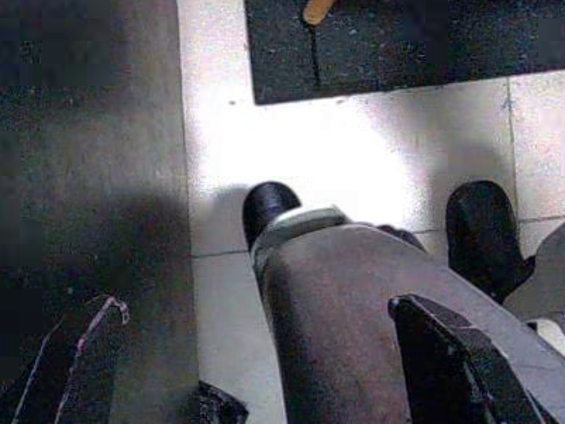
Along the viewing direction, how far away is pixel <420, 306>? 4 in
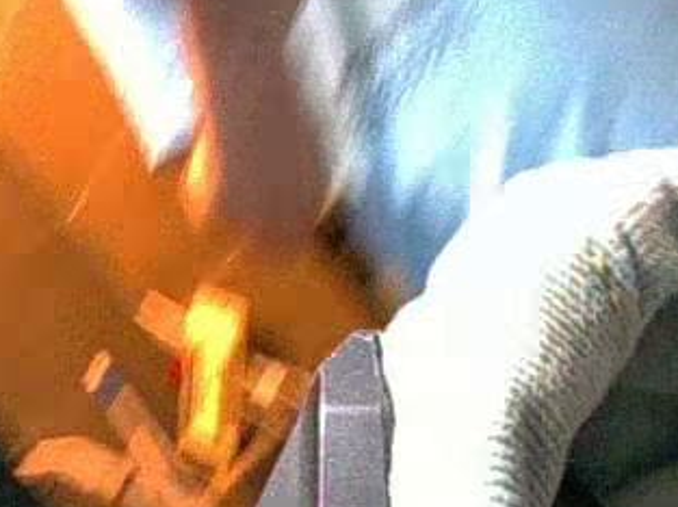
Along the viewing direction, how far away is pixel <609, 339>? 3 in
